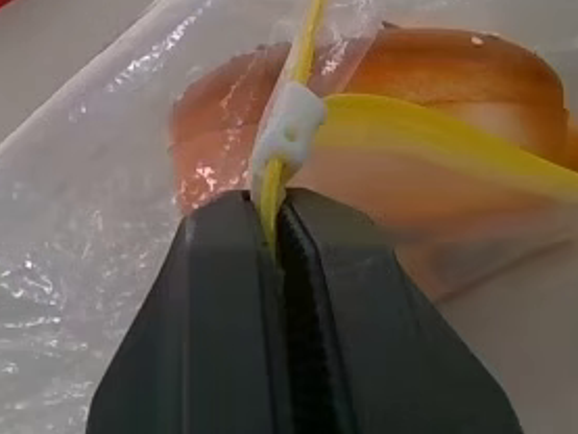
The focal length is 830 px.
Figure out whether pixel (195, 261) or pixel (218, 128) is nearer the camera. Pixel (195, 261)
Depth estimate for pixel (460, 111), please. 14.9 cm
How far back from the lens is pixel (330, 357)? 6.8 cm
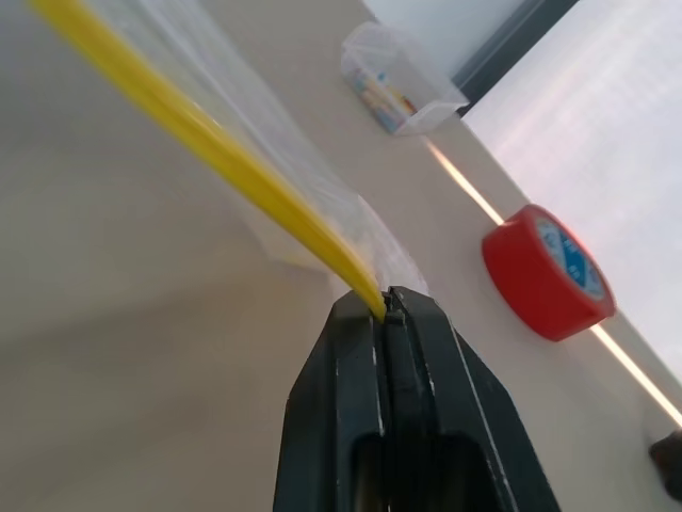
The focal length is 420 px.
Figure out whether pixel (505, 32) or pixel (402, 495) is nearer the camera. Pixel (402, 495)
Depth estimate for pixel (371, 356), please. 6.7 cm
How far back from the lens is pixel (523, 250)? 33.8 cm
